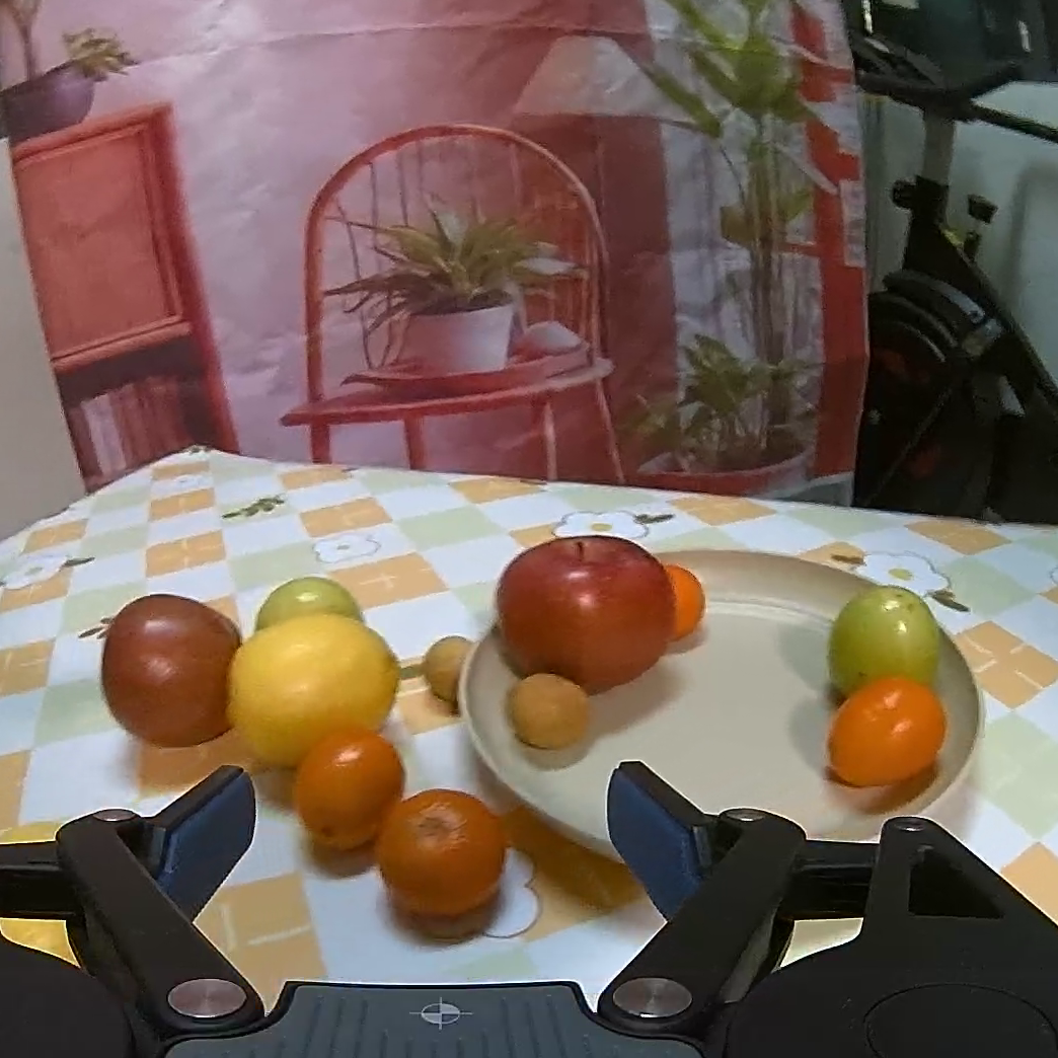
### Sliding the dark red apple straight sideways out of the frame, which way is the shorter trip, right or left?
Left

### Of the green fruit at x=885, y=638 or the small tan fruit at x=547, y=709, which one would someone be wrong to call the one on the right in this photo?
The small tan fruit

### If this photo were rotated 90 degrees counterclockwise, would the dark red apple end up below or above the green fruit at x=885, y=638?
Below

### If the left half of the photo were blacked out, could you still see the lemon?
No

